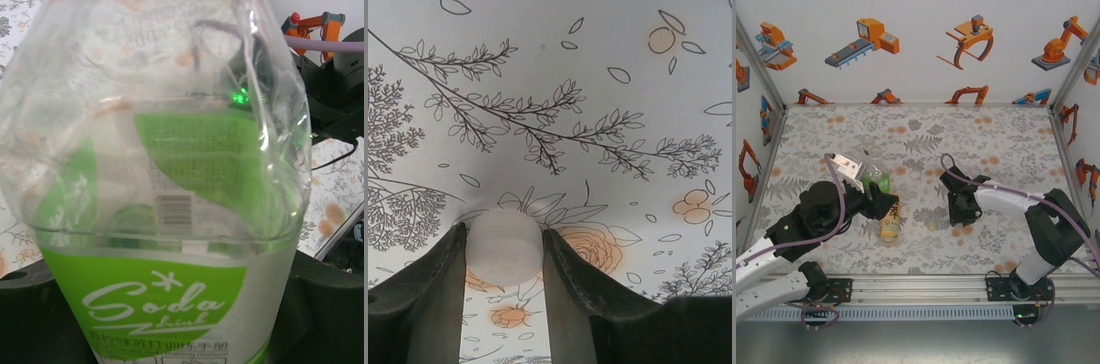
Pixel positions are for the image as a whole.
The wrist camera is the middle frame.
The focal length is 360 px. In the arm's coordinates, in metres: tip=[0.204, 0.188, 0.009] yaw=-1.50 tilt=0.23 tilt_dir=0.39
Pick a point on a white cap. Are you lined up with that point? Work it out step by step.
White cap: pixel (505, 245)
Going straight down, the gripper lands at: (505, 234)
Offset right in the picture ≈ 0.000 m
Offset up in the picture ≈ 0.006 m (measured parallel to the ground, though from here the point appears below the landing spot)
Picture right, in the arm's axes = (cos(yaw), sin(yaw)) = (cos(-1.50), sin(-1.50)) = (0.071, -0.997)
Picture up, in the arm's axes = (-sin(yaw), cos(yaw)) = (0.997, 0.071)
Move = offset right × picture right + offset up × picture up = 0.000 × (0.071, -0.997) + 0.006 × (0.997, 0.071) = (0.006, 0.000) m
Goal = tip + move = (0.204, 0.188) + (0.006, 0.000) = (0.210, 0.188) m
Distance to move = √(0.006² + 0.000²) = 0.006 m
Lined up (within 0.02 m)? 0.006 < 0.02, so yes
